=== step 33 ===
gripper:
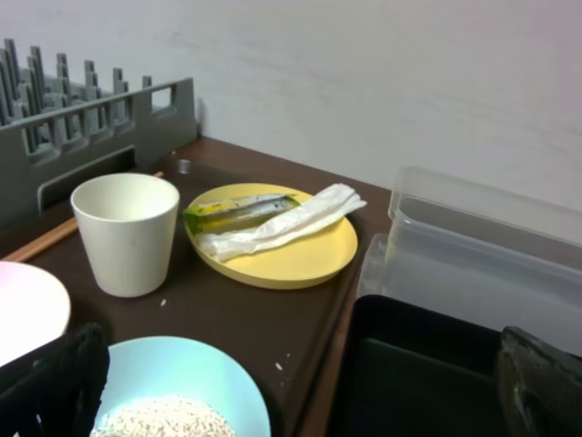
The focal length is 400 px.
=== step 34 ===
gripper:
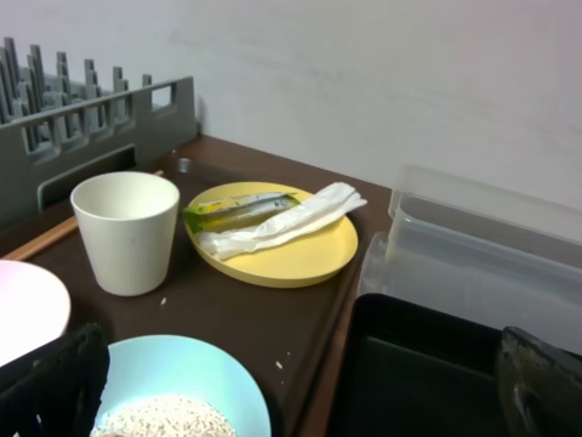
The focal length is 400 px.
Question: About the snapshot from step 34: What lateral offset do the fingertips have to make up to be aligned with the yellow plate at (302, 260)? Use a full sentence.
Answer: The lateral offset of the yellow plate at (302, 260) from the gripper fingertips is 0.5 cm to the right.

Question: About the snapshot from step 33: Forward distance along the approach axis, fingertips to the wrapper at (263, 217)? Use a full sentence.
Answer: The fingertips would draw even with the wrapper at (263, 217) after a forward move of 32.3 cm.

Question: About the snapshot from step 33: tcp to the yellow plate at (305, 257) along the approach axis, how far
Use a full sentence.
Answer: The approach depth from the fingertips to the yellow plate at (305, 257) is about 28.4 cm.

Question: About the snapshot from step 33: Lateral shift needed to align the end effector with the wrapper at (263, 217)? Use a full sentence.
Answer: The sideways correction needed to align the end effector with the wrapper at (263, 217) is 3.8 cm to the left.

